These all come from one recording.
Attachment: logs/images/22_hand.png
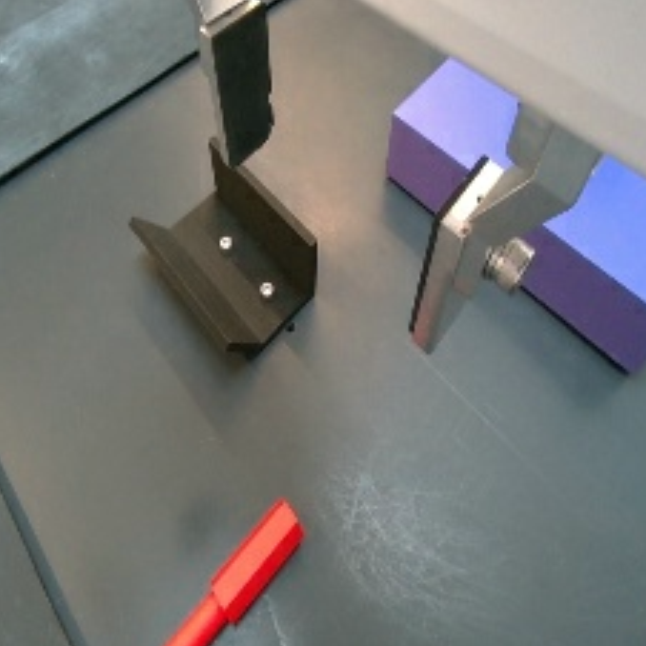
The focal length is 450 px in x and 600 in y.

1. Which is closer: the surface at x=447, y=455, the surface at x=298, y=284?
The surface at x=447, y=455
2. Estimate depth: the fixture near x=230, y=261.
0.359 m
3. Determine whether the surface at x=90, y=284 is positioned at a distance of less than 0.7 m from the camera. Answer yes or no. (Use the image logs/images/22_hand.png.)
Yes
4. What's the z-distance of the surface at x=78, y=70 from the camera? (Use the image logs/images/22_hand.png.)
0.418 m
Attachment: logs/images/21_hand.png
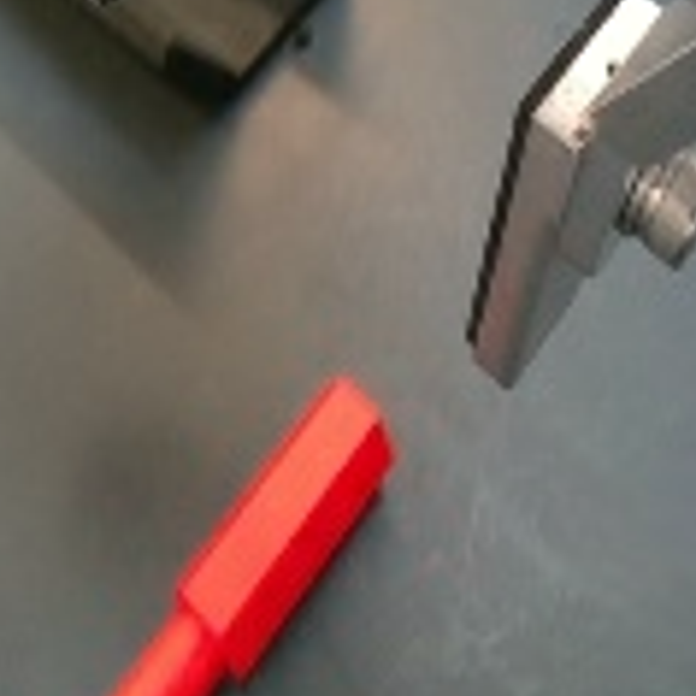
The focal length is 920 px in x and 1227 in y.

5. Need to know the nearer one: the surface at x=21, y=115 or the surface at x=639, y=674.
The surface at x=639, y=674
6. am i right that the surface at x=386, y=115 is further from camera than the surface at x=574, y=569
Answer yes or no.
Yes
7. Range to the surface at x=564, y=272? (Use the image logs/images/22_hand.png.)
0.329 m
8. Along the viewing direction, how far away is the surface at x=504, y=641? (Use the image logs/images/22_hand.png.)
0.260 m
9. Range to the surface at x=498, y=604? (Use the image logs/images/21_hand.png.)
0.224 m
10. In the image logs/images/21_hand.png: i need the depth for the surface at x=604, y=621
0.224 m
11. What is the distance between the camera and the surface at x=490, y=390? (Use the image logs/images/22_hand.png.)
0.327 m
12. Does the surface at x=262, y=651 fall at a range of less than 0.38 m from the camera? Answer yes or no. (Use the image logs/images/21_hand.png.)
Yes
